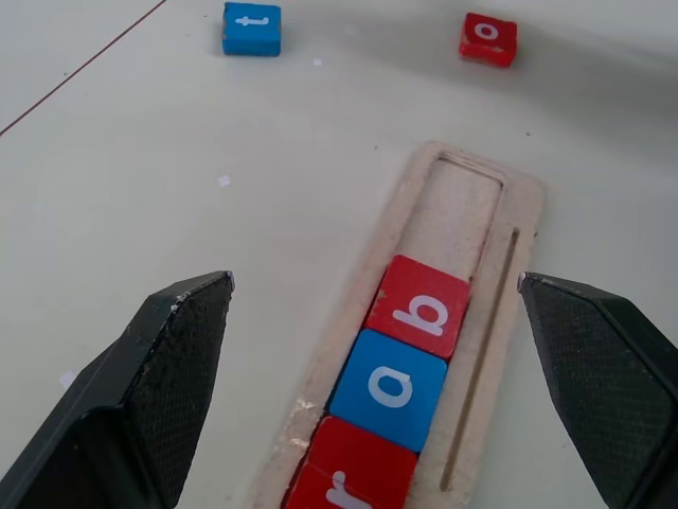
wooden tray in frame: yes
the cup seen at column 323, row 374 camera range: no cup in this image
